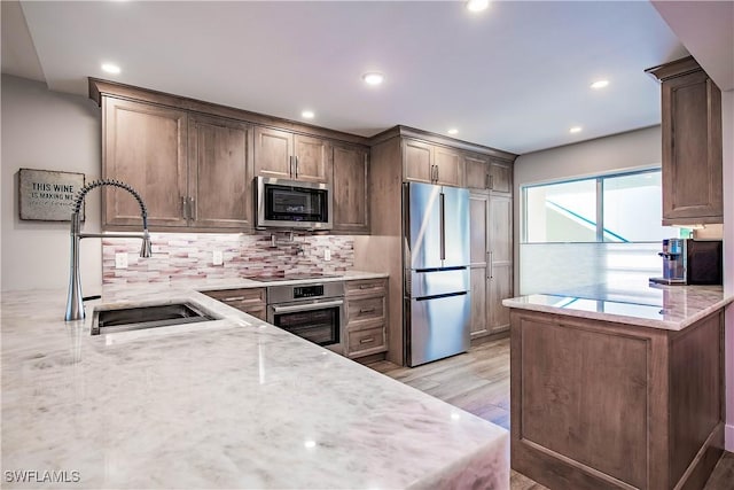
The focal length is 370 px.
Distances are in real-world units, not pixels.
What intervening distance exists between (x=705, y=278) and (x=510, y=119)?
1.95 metres

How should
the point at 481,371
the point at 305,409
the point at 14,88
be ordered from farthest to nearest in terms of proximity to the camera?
the point at 481,371 > the point at 14,88 > the point at 305,409

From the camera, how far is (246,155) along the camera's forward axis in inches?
128

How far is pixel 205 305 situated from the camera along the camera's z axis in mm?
1688

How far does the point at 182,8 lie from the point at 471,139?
10.3 feet

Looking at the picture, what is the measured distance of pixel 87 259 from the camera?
2832mm

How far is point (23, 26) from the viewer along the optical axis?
2.10m

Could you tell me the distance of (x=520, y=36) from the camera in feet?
6.80

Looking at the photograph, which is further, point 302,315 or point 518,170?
point 518,170

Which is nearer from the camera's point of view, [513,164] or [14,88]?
[14,88]

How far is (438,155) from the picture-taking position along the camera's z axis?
406cm

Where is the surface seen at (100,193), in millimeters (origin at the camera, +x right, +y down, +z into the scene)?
(-2048, -396, 2836)

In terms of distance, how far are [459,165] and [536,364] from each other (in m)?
2.81

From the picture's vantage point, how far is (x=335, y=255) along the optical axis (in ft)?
13.8

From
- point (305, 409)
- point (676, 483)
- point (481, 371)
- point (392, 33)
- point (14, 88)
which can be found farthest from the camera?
point (481, 371)

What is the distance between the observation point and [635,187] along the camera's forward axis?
3.94 m

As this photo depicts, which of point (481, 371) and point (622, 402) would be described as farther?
point (481, 371)

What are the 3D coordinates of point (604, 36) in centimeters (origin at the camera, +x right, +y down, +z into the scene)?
(134, -118, 208)

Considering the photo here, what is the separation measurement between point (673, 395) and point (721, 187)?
147 centimetres

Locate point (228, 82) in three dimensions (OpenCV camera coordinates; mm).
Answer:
(-990, -1166, 2645)

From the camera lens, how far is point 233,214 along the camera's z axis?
10.5 feet

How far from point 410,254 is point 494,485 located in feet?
10.4

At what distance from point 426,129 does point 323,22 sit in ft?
6.62
